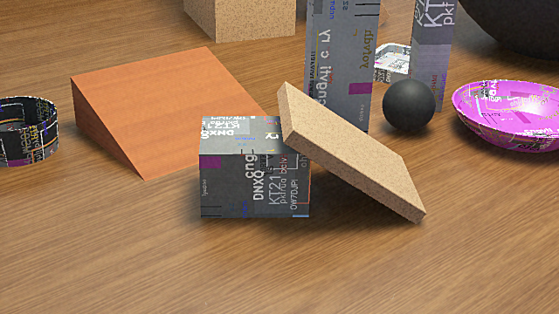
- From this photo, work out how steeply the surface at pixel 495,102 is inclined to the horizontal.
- 41°
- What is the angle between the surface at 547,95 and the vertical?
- 34°
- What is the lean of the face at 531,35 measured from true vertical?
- 42°
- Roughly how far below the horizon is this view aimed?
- 28°
